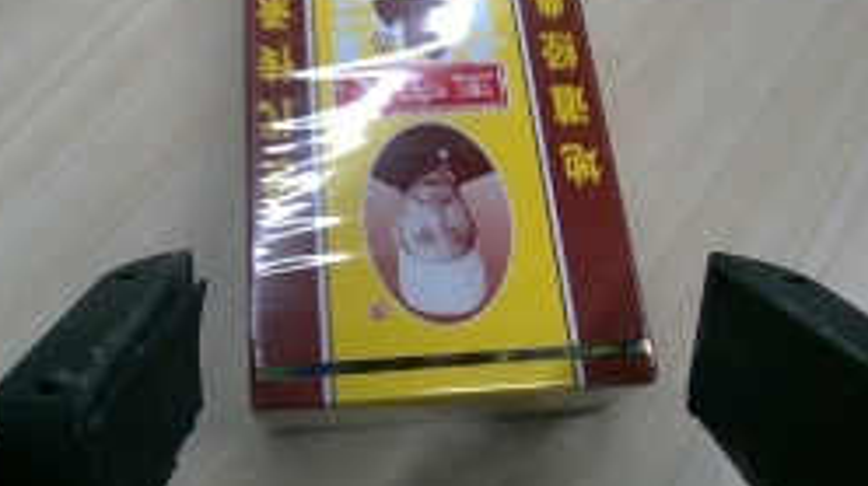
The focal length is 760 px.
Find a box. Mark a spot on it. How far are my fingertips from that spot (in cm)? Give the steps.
Where the fingertips would meet: pixel (446, 306), depth ≈ 11.4 cm
Box: pixel (446, 277), depth ≈ 11.6 cm
Ahead = object depth - fingertip depth = 11.6 - 11.4 = 0.2 cm
Right of the fingertips ≈ 0.0 cm
Down from the fingertips ≈ -0.4 cm
Straight-line distance = sqrt(ahead^2 + right^2 + down^2) = sqrt(0.2^2 + 0.0^2 + (-0.4)^2) = 0.4 cm
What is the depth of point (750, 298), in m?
0.085
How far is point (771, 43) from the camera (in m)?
0.160
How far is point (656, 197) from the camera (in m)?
0.147
